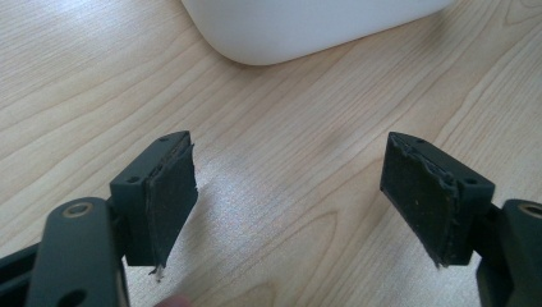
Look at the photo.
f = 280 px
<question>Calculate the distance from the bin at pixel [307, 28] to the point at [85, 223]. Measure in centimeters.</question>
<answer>Around 11.7 centimeters, point to point.</answer>
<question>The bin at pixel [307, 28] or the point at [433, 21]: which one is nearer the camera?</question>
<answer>The bin at pixel [307, 28] is closer.</answer>
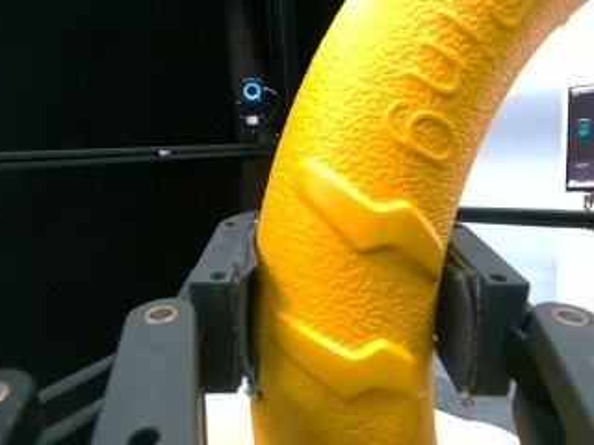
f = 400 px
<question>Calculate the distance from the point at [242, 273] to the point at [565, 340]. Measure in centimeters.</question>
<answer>Around 5.5 centimeters, point to point.</answer>
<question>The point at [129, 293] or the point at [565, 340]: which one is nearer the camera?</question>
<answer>The point at [565, 340] is closer.</answer>
